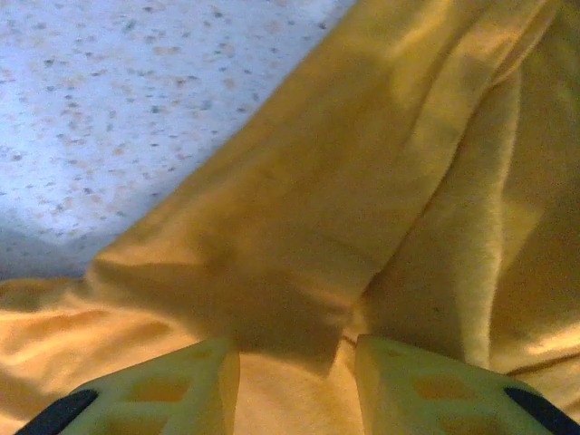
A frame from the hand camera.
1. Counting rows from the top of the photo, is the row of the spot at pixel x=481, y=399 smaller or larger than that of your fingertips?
larger
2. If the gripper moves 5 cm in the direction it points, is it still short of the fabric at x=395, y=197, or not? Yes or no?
no
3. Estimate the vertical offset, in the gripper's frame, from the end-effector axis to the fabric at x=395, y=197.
3.3 cm up
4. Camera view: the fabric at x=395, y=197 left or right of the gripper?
right
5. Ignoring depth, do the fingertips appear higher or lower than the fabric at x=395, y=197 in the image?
lower
